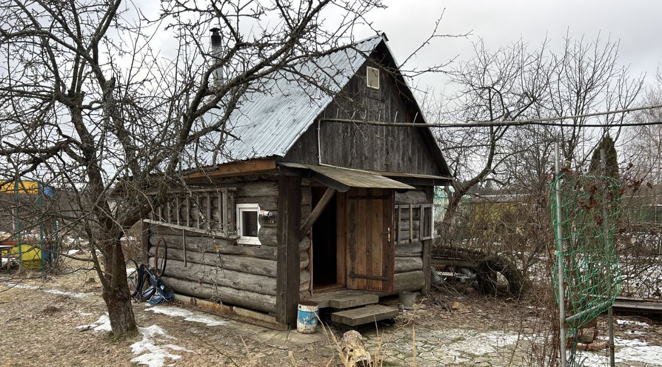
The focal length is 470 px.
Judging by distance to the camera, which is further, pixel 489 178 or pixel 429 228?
pixel 489 178

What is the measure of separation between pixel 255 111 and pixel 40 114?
4189mm

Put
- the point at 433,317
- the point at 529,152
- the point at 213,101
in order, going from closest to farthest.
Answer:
the point at 213,101 → the point at 433,317 → the point at 529,152

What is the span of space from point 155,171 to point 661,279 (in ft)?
30.4

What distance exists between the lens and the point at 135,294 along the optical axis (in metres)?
10.1

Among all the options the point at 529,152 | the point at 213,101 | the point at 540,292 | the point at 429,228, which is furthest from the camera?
the point at 529,152

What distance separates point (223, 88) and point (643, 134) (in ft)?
84.3

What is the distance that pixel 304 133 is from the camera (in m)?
7.78

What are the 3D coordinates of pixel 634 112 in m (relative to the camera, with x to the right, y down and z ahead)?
(15.08, -3.50, 23.52)

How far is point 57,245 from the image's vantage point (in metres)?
5.35

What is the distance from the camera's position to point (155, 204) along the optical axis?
6777 mm

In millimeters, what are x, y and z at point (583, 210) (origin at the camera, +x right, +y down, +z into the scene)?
(2341, 252, 4391)

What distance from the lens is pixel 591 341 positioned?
20.9ft

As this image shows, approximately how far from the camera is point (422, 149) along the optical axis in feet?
34.4

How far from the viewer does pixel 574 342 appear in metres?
4.54

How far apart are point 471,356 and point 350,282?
3.06 meters

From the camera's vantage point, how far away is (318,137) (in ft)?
26.5

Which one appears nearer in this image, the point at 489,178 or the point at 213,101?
the point at 213,101

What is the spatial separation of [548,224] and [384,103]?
5.11 meters

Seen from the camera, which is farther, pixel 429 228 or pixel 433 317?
pixel 429 228

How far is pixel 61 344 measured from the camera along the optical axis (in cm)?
693

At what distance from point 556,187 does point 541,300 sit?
145 centimetres

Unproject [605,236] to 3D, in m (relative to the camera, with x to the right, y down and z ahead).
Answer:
(2.56, 0.50, 4.41)
